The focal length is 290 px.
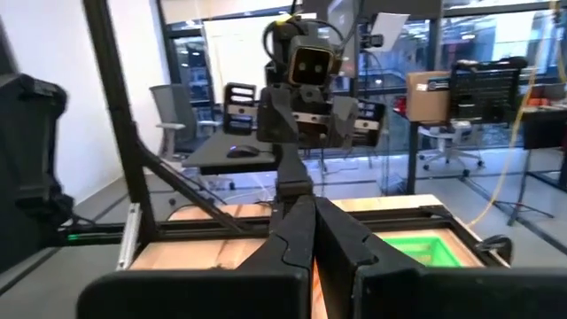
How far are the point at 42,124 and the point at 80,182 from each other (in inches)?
108.22

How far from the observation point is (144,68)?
3.24 m

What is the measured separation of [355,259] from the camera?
61mm

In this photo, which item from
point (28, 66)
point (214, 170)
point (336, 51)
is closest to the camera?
point (336, 51)

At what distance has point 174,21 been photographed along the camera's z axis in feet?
11.04

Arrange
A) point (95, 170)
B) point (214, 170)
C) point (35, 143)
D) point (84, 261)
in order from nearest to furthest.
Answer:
point (35, 143)
point (214, 170)
point (84, 261)
point (95, 170)

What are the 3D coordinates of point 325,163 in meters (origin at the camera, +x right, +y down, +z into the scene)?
(0.453, 0.053, 3.559)

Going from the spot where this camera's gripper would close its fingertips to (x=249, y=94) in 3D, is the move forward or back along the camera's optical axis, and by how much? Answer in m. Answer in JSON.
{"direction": "forward", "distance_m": 0.212}

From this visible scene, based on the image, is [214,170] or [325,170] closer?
[214,170]

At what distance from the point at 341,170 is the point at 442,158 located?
121.2cm

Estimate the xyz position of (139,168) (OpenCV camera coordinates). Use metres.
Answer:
(-0.338, 0.022, 0.645)

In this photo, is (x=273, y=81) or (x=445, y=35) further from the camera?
(x=445, y=35)

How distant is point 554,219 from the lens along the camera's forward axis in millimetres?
2182

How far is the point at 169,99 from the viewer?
9.110 feet

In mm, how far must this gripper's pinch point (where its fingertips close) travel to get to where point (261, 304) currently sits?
75

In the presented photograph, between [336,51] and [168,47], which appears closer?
[336,51]

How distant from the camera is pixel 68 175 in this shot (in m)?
2.79

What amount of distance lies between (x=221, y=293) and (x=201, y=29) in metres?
3.55

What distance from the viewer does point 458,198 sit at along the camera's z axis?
256.9cm

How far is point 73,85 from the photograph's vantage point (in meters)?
2.78

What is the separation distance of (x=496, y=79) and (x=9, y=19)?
359.7cm

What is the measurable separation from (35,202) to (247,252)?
51.4 centimetres

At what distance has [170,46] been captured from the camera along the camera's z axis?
135.74 inches

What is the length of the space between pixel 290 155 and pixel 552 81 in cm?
281.5

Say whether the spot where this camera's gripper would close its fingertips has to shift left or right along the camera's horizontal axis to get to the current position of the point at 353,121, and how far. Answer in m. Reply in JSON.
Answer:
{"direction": "right", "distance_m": 0.060}

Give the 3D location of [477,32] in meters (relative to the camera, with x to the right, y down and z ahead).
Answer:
(2.188, -1.476, 3.302)

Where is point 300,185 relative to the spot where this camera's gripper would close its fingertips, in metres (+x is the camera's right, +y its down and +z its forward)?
(0.016, 0.041, 0.536)
